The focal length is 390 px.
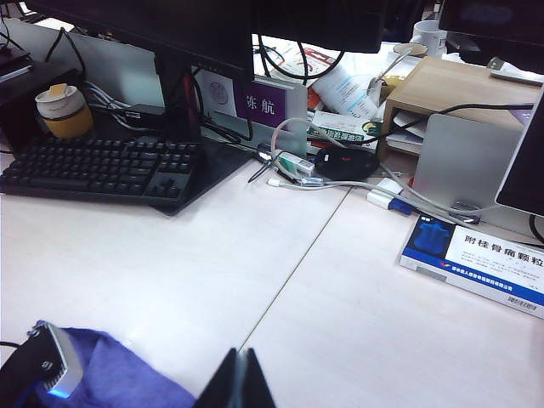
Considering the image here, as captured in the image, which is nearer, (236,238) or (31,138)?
(236,238)

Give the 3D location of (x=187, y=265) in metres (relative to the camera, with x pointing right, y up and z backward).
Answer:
(-0.132, -0.093, -0.572)

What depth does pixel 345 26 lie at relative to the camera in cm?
65.0

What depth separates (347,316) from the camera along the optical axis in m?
0.497

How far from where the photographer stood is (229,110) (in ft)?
2.420

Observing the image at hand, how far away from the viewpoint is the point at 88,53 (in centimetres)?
84.5

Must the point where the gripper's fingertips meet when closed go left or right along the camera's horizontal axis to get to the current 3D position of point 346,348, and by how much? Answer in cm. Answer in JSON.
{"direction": "right", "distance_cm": 9.2}

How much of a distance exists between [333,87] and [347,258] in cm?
33.1

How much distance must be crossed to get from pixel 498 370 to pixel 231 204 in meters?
0.443

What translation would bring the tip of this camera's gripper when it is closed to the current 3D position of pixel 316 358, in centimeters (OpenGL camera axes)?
(5.6, -14.7, -36.2)

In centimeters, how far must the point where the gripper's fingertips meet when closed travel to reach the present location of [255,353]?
39.8

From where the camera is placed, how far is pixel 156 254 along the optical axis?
0.590 m

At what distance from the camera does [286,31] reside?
0.714m

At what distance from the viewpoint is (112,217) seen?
0.658 meters

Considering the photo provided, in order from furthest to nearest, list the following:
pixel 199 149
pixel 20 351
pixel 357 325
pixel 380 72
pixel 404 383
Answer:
1. pixel 380 72
2. pixel 199 149
3. pixel 357 325
4. pixel 404 383
5. pixel 20 351

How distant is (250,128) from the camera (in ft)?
2.413

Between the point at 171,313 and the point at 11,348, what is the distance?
20.0 cm

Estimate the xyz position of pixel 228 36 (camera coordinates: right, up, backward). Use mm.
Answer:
(-54, 185, -432)

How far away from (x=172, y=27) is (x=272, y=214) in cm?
31.2

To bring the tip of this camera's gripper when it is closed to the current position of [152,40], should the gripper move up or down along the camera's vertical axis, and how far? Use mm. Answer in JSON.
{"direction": "up", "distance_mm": 248}

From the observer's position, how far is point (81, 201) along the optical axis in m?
0.692

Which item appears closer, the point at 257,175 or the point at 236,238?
the point at 236,238

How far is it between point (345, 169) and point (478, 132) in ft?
0.690

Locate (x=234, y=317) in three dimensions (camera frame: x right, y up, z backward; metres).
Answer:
(-0.056, -0.149, -0.503)

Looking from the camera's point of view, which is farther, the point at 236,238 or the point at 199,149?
the point at 199,149

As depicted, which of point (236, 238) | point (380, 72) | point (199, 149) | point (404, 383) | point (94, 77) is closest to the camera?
point (404, 383)

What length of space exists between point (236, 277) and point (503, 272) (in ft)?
1.175
